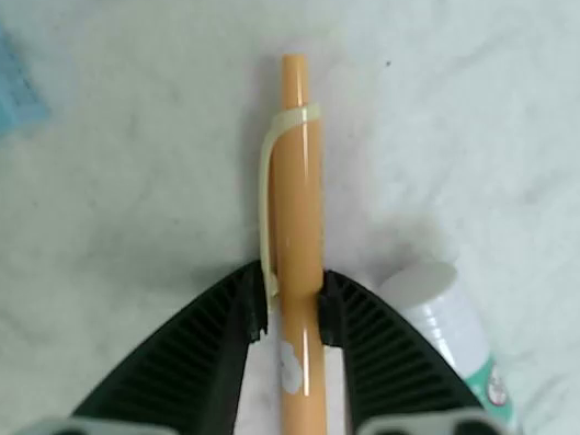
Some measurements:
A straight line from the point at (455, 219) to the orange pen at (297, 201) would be 4.3 cm long.
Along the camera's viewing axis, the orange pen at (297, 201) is 12.0 cm out.
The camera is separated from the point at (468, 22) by 11.6 cm.
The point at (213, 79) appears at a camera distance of 11.5 cm.
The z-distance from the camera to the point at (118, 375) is 9.1 cm.
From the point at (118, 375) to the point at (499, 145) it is 10.2 cm.
